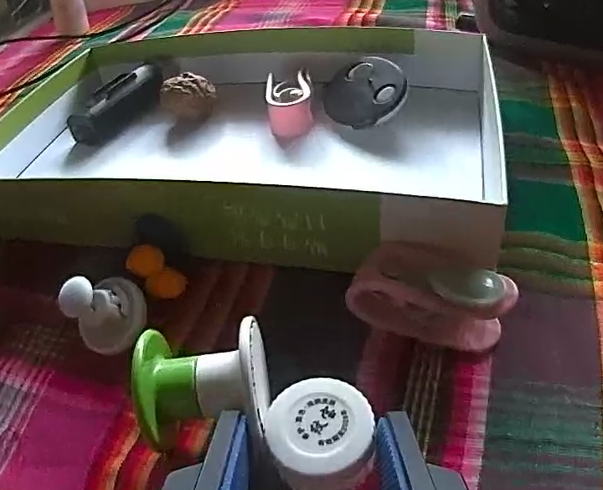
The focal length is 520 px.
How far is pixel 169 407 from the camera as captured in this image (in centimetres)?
12.0

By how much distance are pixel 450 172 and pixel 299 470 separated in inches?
5.72

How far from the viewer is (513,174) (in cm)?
20.9

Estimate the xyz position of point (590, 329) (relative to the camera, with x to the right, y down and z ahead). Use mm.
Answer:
(94, 26, 147)

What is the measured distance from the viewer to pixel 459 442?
127 mm

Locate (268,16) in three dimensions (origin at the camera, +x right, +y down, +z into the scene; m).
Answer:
(-0.027, -0.187, 0.391)

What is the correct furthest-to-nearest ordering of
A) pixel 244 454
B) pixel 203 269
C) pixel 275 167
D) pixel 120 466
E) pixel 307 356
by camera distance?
pixel 275 167 > pixel 203 269 > pixel 307 356 > pixel 120 466 > pixel 244 454

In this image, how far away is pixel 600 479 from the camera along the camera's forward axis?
11.2cm

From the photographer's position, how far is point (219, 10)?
0.429 m

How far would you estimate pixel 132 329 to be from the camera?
0.156 m

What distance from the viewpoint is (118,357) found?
6.33 inches

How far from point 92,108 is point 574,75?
0.932 ft

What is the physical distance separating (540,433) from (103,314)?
0.443 feet

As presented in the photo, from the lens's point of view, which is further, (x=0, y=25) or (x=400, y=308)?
(x=0, y=25)

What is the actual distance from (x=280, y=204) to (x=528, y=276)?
8.8 cm

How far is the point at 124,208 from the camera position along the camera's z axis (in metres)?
0.179

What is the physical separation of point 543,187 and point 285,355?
0.131m

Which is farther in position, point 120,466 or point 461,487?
point 120,466

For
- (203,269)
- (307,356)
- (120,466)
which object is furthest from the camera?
(203,269)

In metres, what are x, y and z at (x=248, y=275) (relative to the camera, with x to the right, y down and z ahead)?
(-0.019, 0.011, 0.180)

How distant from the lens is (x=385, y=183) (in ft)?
0.687

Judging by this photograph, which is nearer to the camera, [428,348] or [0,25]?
[428,348]

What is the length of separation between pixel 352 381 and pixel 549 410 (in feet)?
0.194
